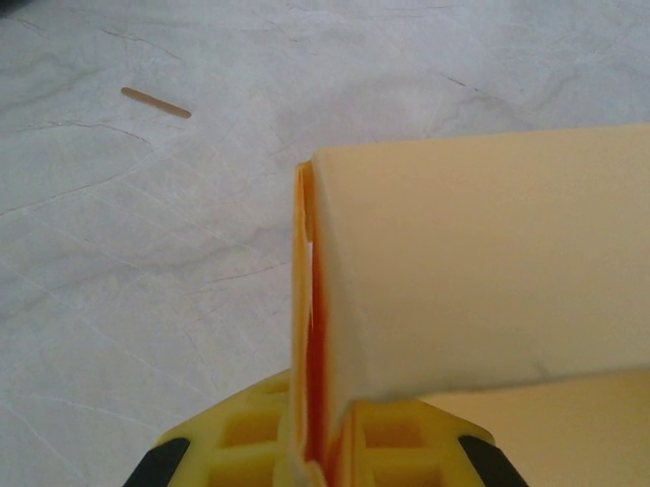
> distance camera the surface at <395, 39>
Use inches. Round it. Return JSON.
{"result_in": 9}
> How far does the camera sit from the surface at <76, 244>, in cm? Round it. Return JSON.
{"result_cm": 17}
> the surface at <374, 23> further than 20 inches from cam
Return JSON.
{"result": false}
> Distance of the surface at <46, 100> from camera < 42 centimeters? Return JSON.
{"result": true}
